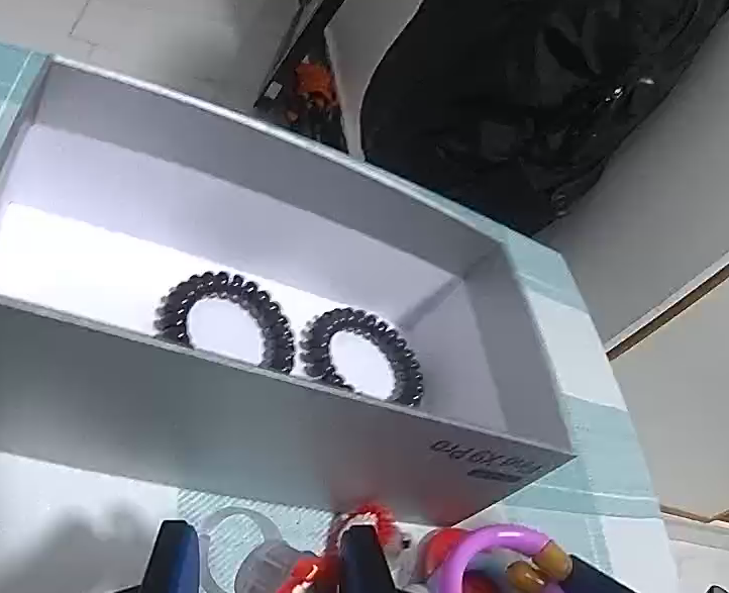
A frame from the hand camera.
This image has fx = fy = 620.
I'm trying to figure out if pixel (439,32) or pixel (127,83) is closer to the camera. Which? Return JSON.
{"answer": "pixel (127,83)"}
What distance separates pixel (252,27) from the camera? Report lengths in cm. Return JSON.
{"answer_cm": 141.6}
Let me know the depth of pixel (131,12). Report lengths in cm. Return JSON.
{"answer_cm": 115.9}
Pixel (685,124) and pixel (469,342): which is further from the camera? Return JSON.
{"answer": "pixel (685,124)"}
In this picture, how far from the camera is pixel (312,8)? Report lengths in cm. Return JSON.
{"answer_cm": 105.7}
What's the distance between pixel (312,8) and pixel (127,83)? Report lengths in cm. Return JSON.
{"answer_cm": 100.3}
what's the real distance pixel (685,124) to pixel (131,12)
Report lengths in cm. Return JSON.
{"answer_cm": 109.6}
